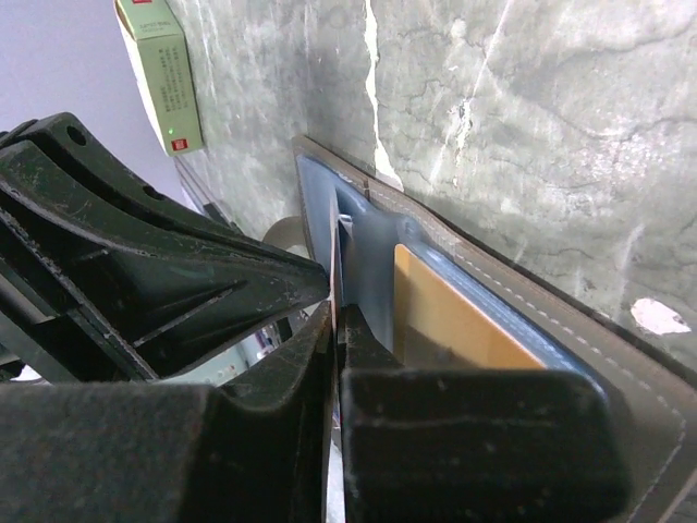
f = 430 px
What's nearer the camera in this picture, the spot at (65, 343) or the spot at (596, 24)?
spot at (596, 24)
What depth would a depth sensor at the camera report for the spot at (610, 367)? (in m) Roughly is fine. Just the number.
0.08
In terms of distance to the camera, which is greater: the spot at (622, 385) or the spot at (474, 361)?
spot at (474, 361)
Please identify which of the spot at (312, 203) and the spot at (640, 241) is nearest the camera.
spot at (640, 241)
